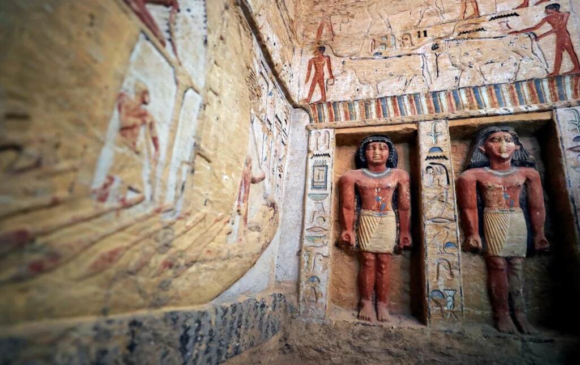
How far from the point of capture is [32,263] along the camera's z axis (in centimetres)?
103

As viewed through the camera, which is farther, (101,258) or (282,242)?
(282,242)

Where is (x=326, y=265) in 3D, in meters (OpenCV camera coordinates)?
(0.37, 0.85, 3.14)

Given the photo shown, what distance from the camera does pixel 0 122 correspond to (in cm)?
96

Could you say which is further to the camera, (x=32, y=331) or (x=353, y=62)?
(x=353, y=62)

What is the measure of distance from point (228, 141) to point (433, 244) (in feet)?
7.11

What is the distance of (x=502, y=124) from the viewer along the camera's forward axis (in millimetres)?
3221

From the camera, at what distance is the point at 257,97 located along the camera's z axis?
285 cm

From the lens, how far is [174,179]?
1.73 meters

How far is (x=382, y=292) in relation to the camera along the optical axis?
3076mm

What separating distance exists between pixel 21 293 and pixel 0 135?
51cm

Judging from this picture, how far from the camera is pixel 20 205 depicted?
997mm

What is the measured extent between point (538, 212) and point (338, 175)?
198 centimetres

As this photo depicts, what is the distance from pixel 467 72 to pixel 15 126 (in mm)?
3970

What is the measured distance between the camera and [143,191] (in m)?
1.51

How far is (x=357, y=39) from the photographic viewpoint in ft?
13.5

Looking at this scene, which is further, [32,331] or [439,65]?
[439,65]

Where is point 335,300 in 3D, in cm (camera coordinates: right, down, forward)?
(48, 125, 327)

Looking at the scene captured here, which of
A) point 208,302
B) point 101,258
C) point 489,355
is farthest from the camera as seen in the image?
point 489,355

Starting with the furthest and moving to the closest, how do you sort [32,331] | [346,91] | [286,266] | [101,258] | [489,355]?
[346,91] → [286,266] → [489,355] → [101,258] → [32,331]

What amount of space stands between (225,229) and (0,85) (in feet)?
4.81

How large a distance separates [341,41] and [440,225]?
270cm

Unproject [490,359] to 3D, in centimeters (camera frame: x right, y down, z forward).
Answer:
(164, 145, 252)
